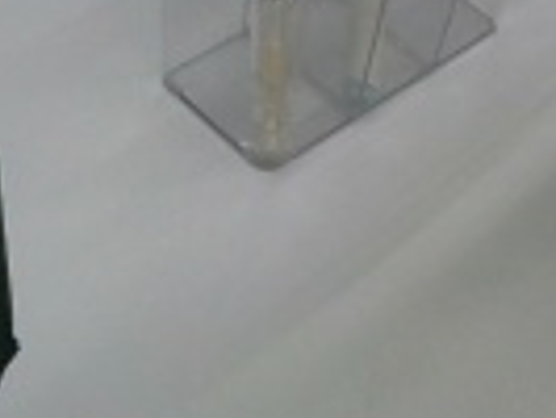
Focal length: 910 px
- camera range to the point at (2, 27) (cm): 33.9
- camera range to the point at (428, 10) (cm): 30.7
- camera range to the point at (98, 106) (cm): 31.8
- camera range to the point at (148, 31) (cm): 34.5
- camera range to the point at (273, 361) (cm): 26.0
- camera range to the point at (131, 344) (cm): 25.9
